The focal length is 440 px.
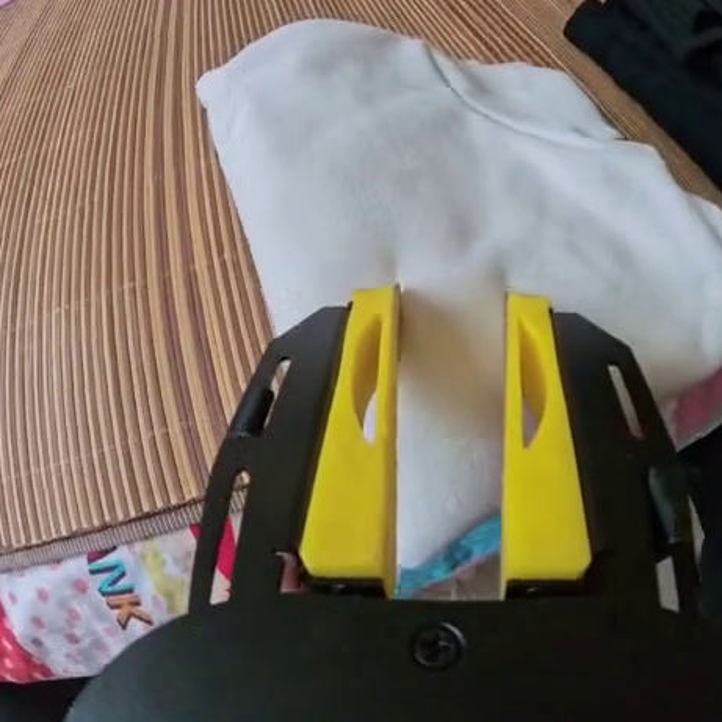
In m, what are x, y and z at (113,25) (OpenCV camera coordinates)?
(-0.334, -0.389, 0.409)

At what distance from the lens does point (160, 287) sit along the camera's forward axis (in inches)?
10.80

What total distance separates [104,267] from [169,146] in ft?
0.39

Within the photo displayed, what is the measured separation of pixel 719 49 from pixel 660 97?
0.312 ft

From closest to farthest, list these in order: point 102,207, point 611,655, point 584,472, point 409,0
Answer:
point 611,655
point 584,472
point 102,207
point 409,0

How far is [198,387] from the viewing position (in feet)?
0.83

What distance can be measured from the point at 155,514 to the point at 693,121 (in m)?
0.55

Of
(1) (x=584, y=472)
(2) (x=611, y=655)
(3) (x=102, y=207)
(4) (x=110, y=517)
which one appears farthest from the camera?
(3) (x=102, y=207)

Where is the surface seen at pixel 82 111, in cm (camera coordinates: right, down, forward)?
(-28.5, -22.3, 34.8)

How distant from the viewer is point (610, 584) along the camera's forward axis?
0.186 ft

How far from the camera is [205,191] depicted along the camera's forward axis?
0.30 metres

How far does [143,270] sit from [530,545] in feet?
0.95

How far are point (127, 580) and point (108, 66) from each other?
47.4 centimetres

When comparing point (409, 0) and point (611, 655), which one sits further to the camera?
point (409, 0)

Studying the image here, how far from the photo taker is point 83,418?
0.799 ft

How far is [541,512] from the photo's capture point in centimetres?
6.9

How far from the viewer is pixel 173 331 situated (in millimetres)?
264

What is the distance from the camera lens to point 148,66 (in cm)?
37.2

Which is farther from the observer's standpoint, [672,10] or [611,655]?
[672,10]

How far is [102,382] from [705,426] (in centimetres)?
43.6

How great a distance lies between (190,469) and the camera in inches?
9.33

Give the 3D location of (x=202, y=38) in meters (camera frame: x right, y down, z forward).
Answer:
(-0.192, -0.338, 0.392)

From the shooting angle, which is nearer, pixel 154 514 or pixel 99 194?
pixel 154 514
